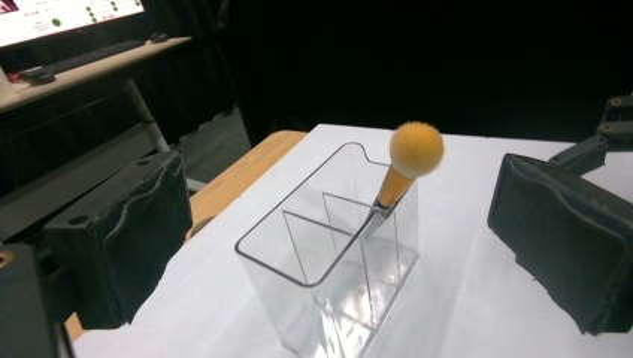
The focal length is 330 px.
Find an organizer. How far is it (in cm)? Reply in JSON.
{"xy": [320, 300], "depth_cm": 16.1}
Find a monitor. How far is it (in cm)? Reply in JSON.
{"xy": [33, 18], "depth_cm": 124.7}
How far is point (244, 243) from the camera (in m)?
0.192
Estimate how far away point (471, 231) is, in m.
0.294
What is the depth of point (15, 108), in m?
0.808
